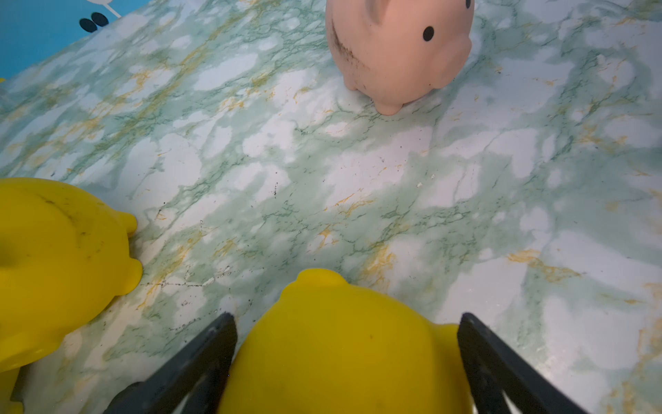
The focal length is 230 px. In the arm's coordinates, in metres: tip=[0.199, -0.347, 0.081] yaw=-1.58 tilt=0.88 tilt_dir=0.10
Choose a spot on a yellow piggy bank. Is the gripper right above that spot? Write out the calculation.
Yellow piggy bank: pixel (339, 351)
Going straight down, the gripper lands at: (342, 326)
Offset right in the image ~ 0.003 m
Offset up in the image ~ -0.004 m
Image right, in the arm's axes = (cos(yaw), sin(yaw)) = (cos(-1.58), sin(-1.58)) = (-0.009, -1.000)
Image up, in the arm's axes = (-sin(yaw), cos(yaw)) = (1.000, -0.009)
Move = offset right * image right + offset up * image up = 0.003 * (-0.009, -1.000) + (-0.004) * (1.000, -0.009) = (-0.004, -0.003) m
Target = tip + move = (0.199, -0.347) + (-0.004, -0.003) = (0.195, -0.350) m
Distance to move = sqrt((-0.004)**2 + (-0.003)**2) = 0.005 m
Lined up (within 0.02 m)? 0.005 < 0.02, so yes
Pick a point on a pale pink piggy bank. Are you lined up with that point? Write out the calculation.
Pale pink piggy bank: pixel (398, 43)
Going straight down, the gripper lands at: (342, 326)
Offset right in the image ~ 0.039 m
Offset up in the image ~ 0.153 m
Image right, in the arm's axes = (cos(yaw), sin(yaw)) = (cos(-1.58), sin(-1.58)) = (-0.009, -1.000)
Image up, in the arm's axes = (-sin(yaw), cos(yaw)) = (1.000, -0.009)
Move = offset right * image right + offset up * image up = 0.039 * (-0.009, -1.000) + 0.153 * (1.000, -0.009) = (0.153, -0.040) m
Target = tip + move = (0.199, -0.347) + (0.153, -0.040) = (0.352, -0.387) m
Distance to move = sqrt(0.153**2 + (-0.040)**2) = 0.158 m
Lined up (within 0.02 m)? 0.158 >= 0.02, so no
